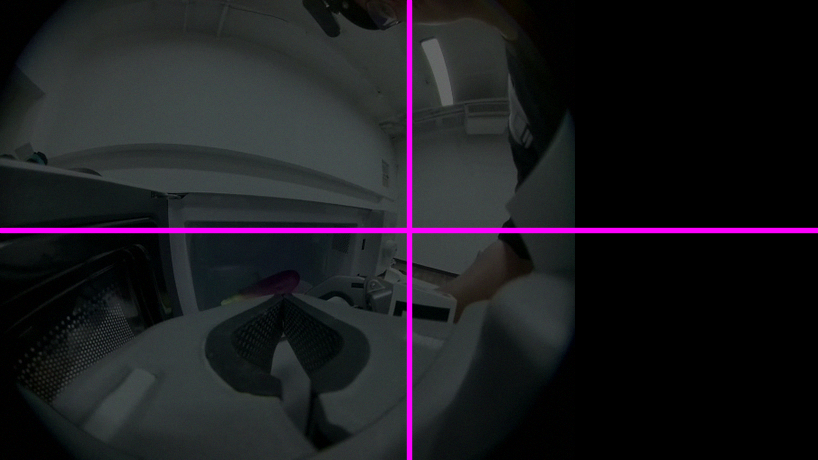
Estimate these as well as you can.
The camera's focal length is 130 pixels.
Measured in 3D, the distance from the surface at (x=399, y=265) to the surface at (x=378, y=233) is 3.33 meters.
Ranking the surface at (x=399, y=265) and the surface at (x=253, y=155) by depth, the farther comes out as the surface at (x=399, y=265).
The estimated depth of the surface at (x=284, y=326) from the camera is 0.09 meters.
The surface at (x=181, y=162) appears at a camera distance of 0.90 meters.
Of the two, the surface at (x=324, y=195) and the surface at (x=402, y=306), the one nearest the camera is the surface at (x=402, y=306).
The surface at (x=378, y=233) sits 0.25 meters from the camera.
